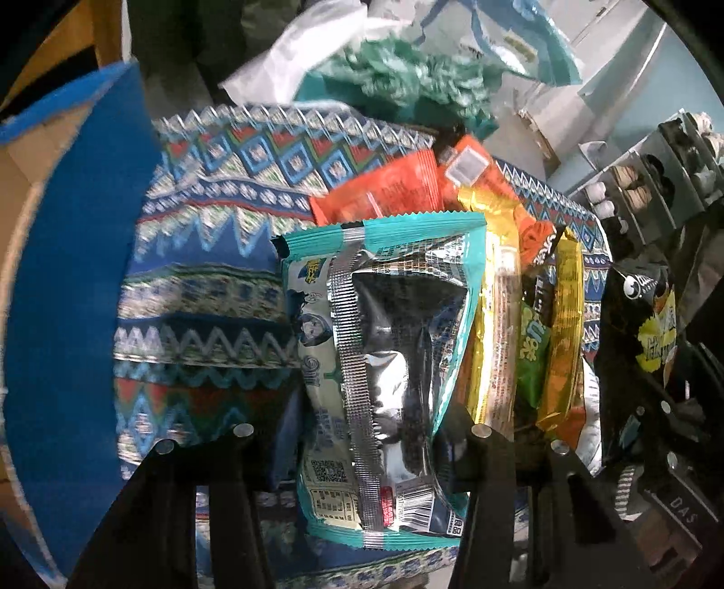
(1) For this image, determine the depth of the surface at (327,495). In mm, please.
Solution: 97 mm
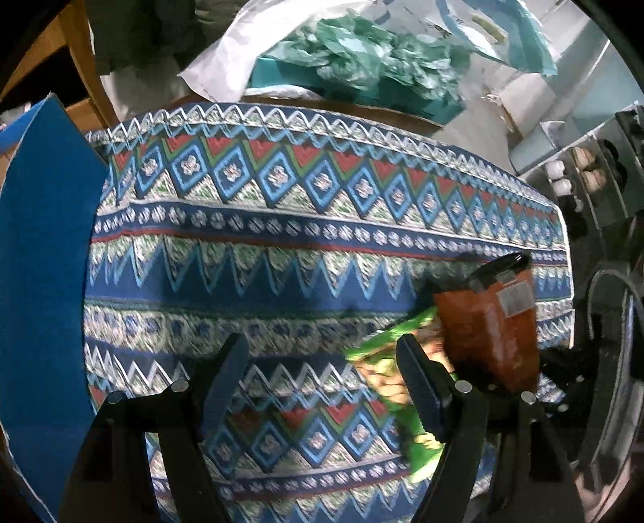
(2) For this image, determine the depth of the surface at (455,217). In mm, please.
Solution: 225 mm
